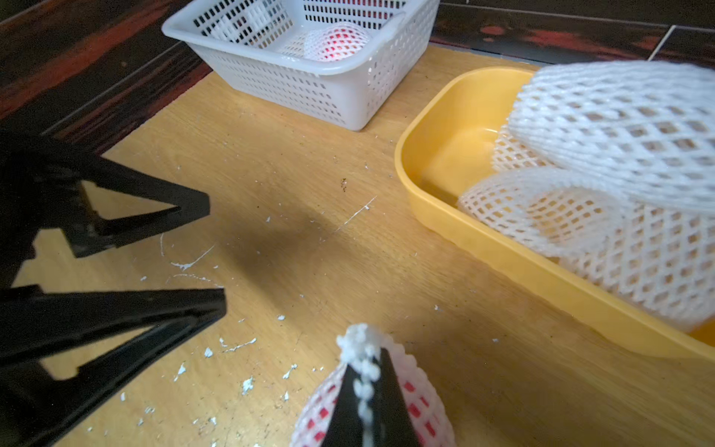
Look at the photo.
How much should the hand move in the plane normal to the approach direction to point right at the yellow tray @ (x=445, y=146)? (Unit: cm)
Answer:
9.1 centimeters to the right, 3.3 centimeters up
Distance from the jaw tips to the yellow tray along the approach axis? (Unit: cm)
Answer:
around 22.5 centimeters
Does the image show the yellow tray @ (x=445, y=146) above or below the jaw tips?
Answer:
above
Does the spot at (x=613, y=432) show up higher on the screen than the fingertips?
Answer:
no
